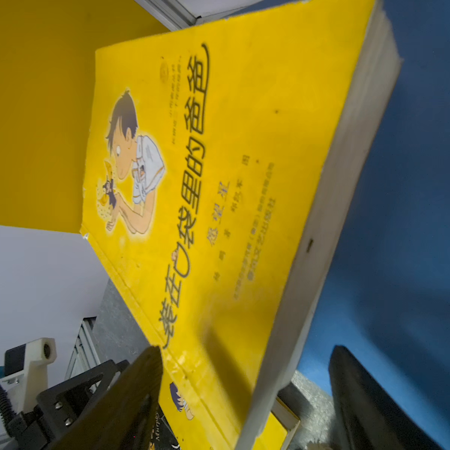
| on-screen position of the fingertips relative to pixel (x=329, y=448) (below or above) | Above. |
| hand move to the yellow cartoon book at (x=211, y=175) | Left by 11 mm, up by 58 mm, forward by 28 mm. |
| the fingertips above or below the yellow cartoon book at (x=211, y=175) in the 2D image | Below. |
